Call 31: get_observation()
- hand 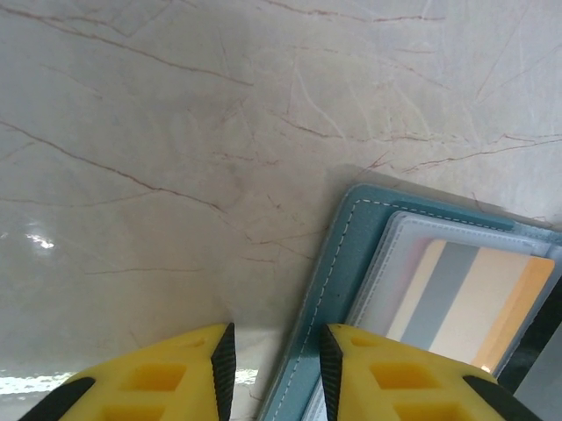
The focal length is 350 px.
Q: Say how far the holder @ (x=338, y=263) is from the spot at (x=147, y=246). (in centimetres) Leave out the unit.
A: 4.5
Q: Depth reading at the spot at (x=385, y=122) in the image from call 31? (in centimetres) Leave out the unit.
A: 8.0
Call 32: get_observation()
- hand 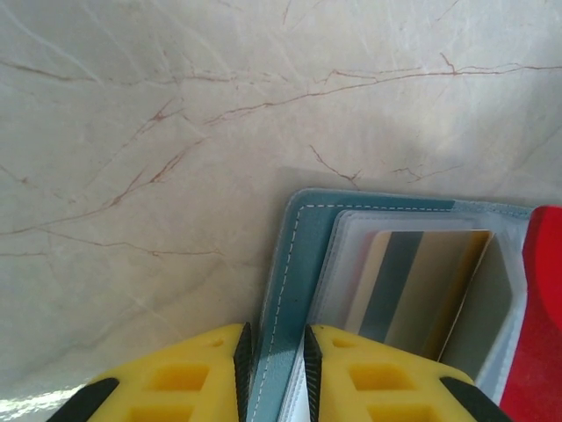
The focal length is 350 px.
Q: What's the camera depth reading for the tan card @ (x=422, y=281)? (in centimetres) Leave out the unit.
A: 10.7
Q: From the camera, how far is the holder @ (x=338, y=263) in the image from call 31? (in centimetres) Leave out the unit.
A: 8.6
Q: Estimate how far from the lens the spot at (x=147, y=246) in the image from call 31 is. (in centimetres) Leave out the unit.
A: 7.6
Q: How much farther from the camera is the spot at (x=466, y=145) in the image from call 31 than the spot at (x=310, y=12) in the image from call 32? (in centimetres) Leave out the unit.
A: 2.0
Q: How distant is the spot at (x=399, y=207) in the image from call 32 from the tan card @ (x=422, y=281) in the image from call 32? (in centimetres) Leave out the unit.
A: 2.8
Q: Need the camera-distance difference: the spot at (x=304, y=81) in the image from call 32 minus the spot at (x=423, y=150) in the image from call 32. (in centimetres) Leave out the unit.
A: -2.2
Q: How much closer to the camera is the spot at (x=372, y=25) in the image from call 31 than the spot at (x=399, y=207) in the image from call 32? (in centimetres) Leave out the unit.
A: 2.5
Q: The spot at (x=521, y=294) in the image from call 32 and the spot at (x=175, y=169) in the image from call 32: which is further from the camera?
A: spot at (x=521, y=294) in the image from call 32
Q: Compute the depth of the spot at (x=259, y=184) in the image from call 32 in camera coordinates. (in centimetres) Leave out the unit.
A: 7.9
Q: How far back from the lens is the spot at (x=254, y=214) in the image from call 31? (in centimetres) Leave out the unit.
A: 8.0
